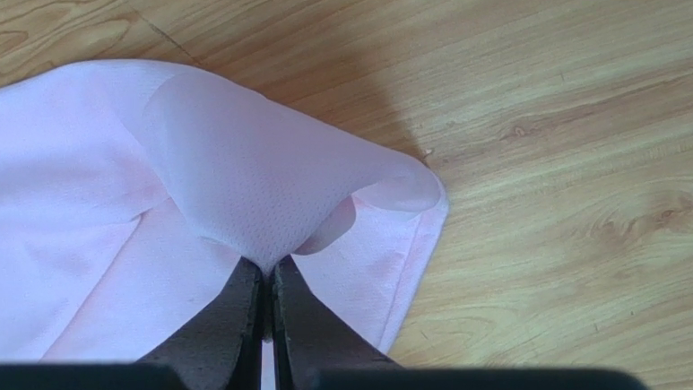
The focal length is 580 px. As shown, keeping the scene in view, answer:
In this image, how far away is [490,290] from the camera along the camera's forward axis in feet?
0.892

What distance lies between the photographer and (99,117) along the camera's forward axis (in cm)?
25.4

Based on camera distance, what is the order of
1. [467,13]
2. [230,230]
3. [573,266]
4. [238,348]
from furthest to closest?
[573,266], [467,13], [230,230], [238,348]

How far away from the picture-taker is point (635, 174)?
0.842 feet

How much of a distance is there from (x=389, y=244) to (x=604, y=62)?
0.115 meters

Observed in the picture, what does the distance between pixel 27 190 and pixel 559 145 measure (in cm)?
24.3

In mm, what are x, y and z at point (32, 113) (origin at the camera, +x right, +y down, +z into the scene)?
(-148, -39, 256)

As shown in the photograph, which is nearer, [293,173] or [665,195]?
[293,173]

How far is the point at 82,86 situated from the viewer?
0.251 metres

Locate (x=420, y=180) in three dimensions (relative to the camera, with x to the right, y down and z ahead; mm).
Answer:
(30, -6, 250)

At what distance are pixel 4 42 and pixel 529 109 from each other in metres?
0.240

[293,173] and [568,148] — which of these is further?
[568,148]

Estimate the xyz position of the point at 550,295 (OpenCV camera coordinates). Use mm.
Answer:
(90, 45, 271)

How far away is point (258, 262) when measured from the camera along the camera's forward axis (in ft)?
0.429

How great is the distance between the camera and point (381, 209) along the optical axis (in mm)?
257

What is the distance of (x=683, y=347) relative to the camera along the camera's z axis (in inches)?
10.78

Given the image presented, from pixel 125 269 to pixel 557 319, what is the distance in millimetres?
203

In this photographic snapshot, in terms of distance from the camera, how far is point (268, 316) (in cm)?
9.6

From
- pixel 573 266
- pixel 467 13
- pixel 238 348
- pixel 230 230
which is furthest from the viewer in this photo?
pixel 573 266

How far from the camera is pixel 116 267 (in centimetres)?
27.3

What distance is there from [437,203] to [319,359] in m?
0.188

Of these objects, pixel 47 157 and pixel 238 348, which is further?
pixel 47 157

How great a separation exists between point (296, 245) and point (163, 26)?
0.512ft
